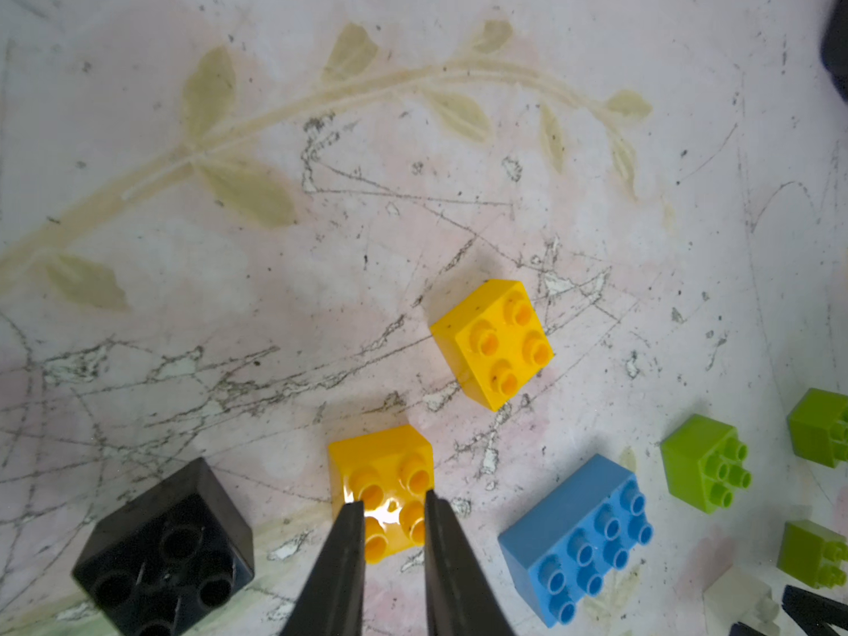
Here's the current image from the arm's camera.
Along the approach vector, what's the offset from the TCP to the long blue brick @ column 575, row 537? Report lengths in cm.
~4 centimetres.
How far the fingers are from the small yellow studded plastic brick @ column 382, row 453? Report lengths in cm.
~3 centimetres.
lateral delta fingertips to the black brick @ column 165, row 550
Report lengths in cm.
Left 6 centimetres.
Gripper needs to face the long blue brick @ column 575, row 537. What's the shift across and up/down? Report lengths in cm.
Right 7 centimetres; down 6 centimetres.
